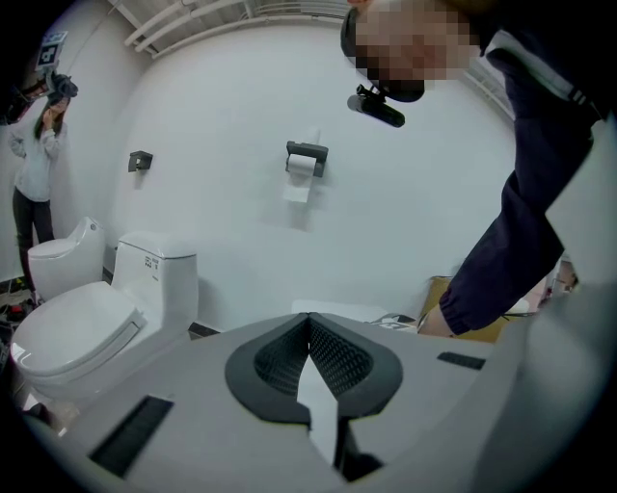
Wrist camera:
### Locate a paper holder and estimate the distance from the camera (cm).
(306, 159), 50 centimeters

